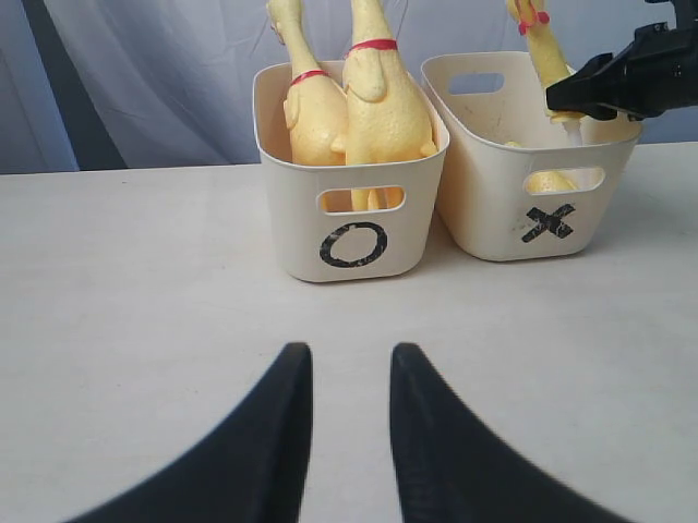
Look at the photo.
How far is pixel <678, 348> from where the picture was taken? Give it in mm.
487 mm
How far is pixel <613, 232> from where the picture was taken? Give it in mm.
621 mm
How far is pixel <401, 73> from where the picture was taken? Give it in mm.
517 mm
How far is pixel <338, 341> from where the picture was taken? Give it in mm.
486 mm
